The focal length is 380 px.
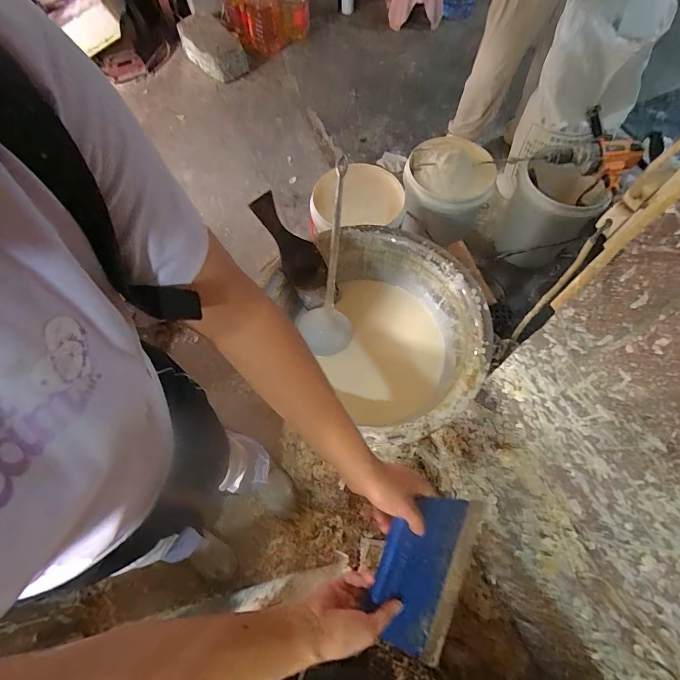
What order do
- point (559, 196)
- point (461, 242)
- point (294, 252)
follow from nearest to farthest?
point (294, 252), point (461, 242), point (559, 196)

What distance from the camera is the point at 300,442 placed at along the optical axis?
1.230 meters

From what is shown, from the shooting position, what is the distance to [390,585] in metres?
0.426

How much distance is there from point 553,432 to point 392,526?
0.246 meters

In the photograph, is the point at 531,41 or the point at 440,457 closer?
the point at 440,457

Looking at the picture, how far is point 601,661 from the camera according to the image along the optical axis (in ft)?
2.006

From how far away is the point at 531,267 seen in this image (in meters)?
1.434

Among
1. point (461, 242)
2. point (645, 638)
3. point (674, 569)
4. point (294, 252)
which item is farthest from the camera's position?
point (461, 242)

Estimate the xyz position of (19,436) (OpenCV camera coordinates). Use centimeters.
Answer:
(-17.5, 5.3, 20.8)

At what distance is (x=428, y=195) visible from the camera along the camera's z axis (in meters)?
1.244

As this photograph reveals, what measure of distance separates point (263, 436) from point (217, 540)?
12.42 inches

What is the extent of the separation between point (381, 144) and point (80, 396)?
1.893 m

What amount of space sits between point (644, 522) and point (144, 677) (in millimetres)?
491

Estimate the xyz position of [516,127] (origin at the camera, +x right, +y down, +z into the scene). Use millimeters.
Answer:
(764, -920, 1660)

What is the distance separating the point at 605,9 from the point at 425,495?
151.3 cm

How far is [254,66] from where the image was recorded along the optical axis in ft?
6.260

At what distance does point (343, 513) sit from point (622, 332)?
921 millimetres

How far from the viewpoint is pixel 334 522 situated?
3.575 feet

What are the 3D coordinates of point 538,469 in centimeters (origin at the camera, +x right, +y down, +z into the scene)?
(29.8, 19.5, 57.4)

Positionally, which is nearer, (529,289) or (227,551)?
(227,551)

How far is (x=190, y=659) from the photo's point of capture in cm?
30.0

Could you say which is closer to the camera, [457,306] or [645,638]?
[645,638]

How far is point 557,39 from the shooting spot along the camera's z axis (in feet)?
4.470
